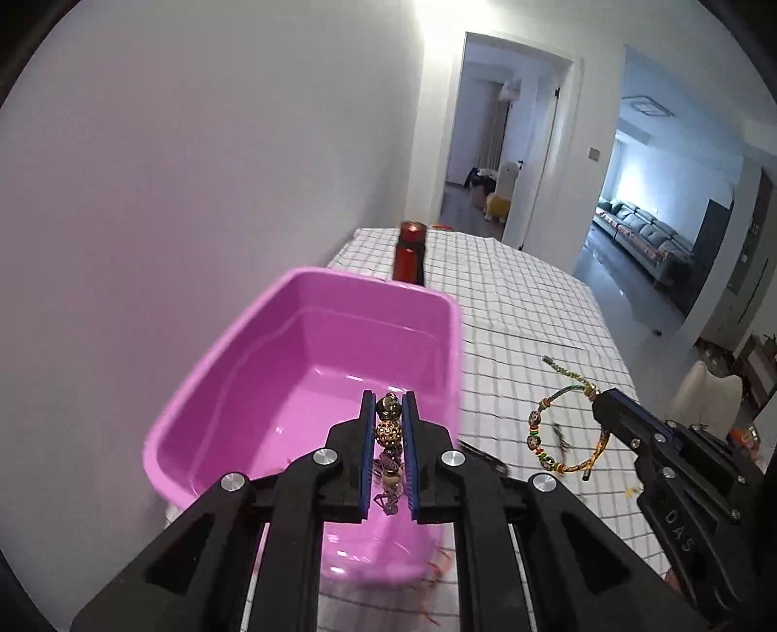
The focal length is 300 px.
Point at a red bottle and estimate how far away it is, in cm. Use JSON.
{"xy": [411, 244], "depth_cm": 62.5}
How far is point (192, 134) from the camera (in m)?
0.25
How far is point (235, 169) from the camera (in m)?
0.36
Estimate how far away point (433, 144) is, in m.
1.84
